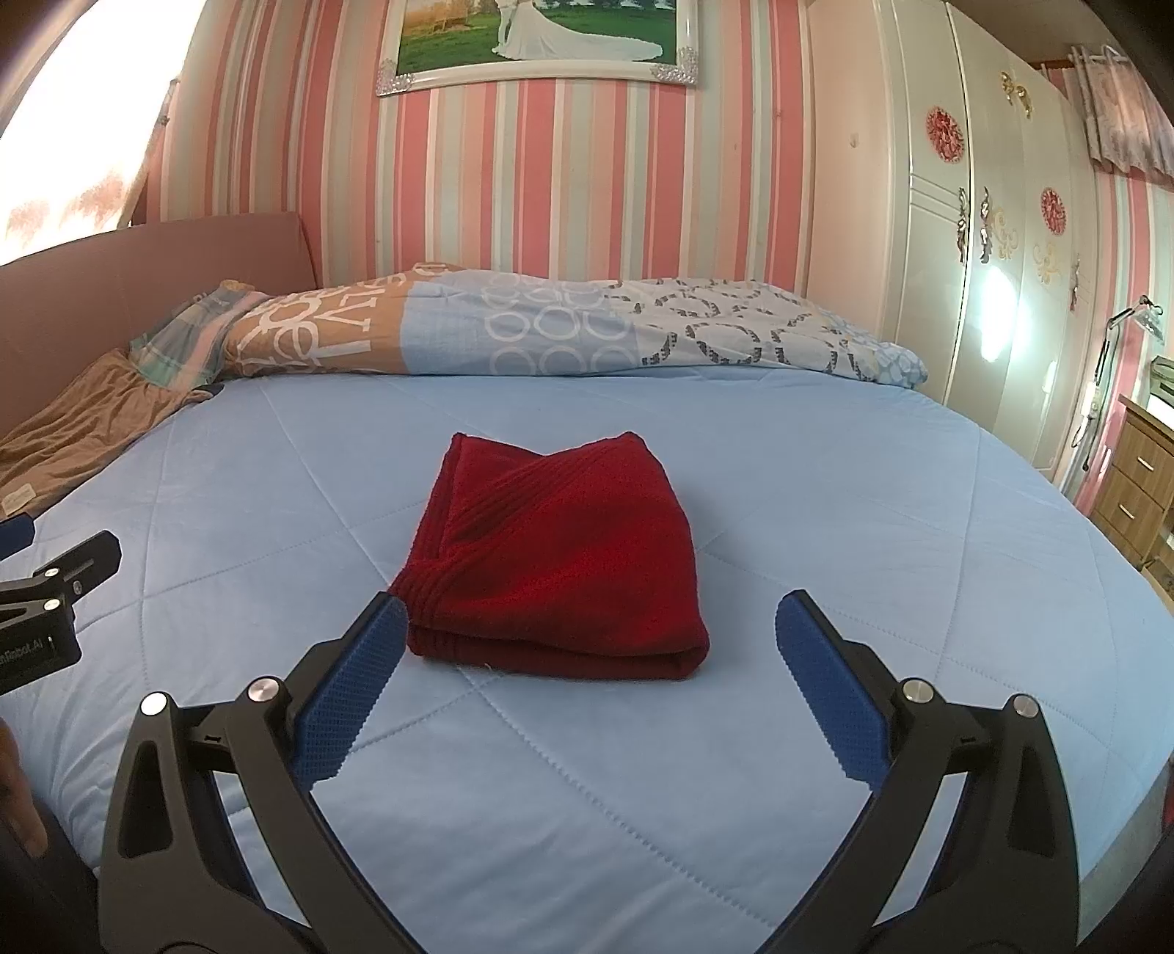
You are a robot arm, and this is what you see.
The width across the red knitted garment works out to 8.4 inches.
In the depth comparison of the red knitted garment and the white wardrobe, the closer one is the red knitted garment.
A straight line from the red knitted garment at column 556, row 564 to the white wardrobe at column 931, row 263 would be 62.2 inches long.
